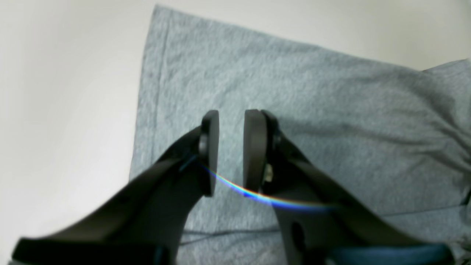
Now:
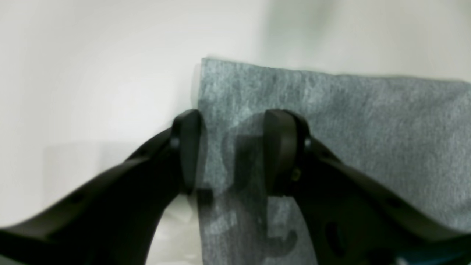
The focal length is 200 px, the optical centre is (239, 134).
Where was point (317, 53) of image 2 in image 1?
[221, 13]
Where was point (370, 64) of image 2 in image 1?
[251, 22]
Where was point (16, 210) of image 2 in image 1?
[41, 54]
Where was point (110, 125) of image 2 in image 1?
[104, 24]
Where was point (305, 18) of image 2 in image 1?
out of view
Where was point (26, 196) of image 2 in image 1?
[49, 48]
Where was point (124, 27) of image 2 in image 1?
out of view
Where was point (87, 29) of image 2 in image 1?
out of view
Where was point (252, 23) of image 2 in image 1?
out of view
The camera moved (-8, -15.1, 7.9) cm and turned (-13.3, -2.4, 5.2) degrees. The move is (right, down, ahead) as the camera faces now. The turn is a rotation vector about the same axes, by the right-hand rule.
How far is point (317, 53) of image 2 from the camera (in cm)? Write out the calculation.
In image 1: (221, 13)
Lens distortion: small
With the camera's turn undone = (221, 13) rotated by (13.3, 2.4, -5.2) degrees = (211, -59)
Shift in y = -59 − 53 = -112 px
Pixels from centre = -59 − 134 = -193 px
Depth = (focal length × move down − pixels from centre × move ahead) ÷ shift = (200 × (-15.1) − (-193) × 7.9) ÷ (-112) = (-3020 − (-1524.7)) ÷ (-112) = -1495.3 ÷ (-112) = 13.4 cm
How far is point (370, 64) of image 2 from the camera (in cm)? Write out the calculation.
In image 1: (251, 22)
Lens distortion: small
With the camera's turn undone = (251, 22) rotated by (13.3, 2.4, -5.2) degrees = (248, -51)
Shift in x = 248 − 370 = -122 px
Pixels from centre = 248 − 239 = 9 px
Depth = (focal length × move right − pixels from centre × move ahead) ÷ shift = (200 × (-8) − 9 × 7.9) ÷ (-122) = (-1600 − 71.1) ÷ (-122) = -1671.1 ÷ (-122) = 13.7 cm
